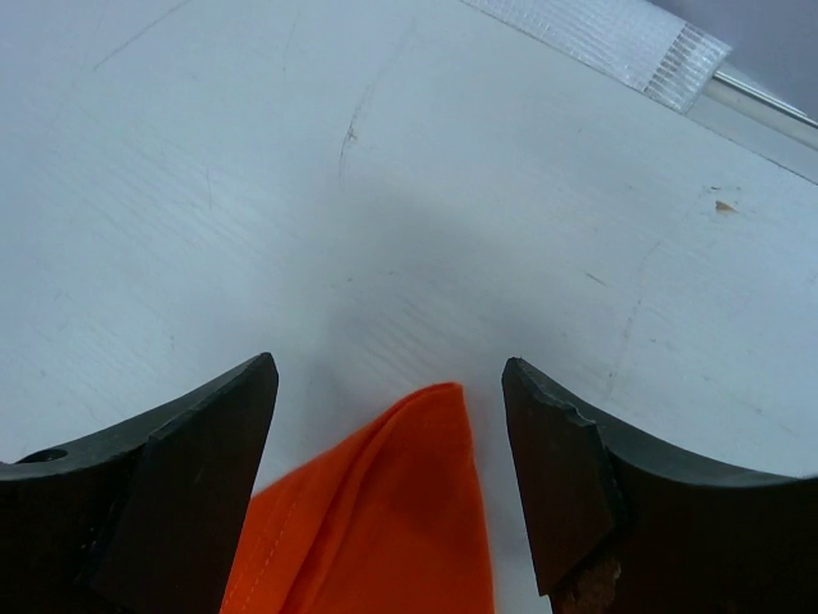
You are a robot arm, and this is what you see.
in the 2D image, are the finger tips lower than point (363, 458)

no

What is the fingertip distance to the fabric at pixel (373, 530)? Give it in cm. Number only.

5.9

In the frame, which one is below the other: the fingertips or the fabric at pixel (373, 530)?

the fabric at pixel (373, 530)

